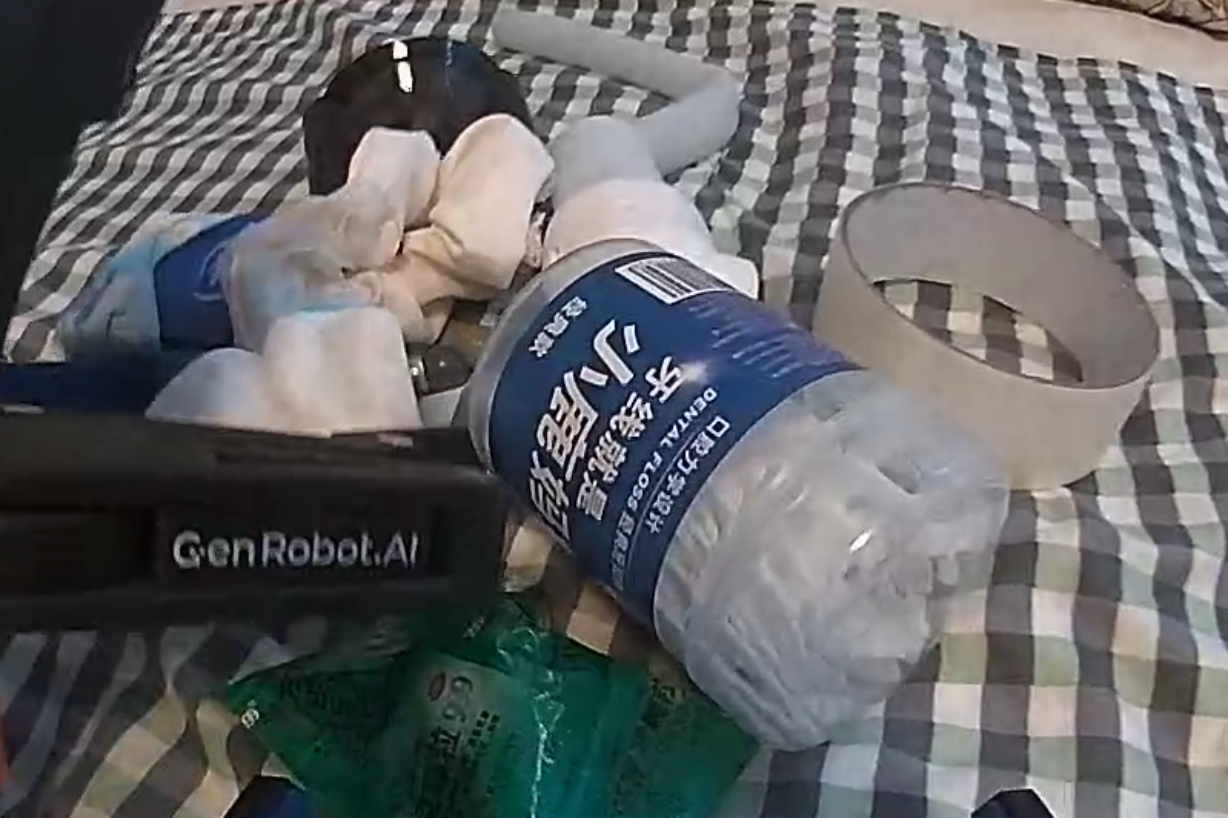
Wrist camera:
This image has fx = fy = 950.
From the viewpoint of someone looking back toward the camera, is the plastic bottle at column 753, row 492 left of the green packet at column 523, row 777? Format: JSON
Answer: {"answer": "yes"}
After a horizontal flip of the picture, would the green packet at column 523, row 777 sit further to the left or right than the plastic bottle at column 753, row 492? Format: JSON
Answer: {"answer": "right"}
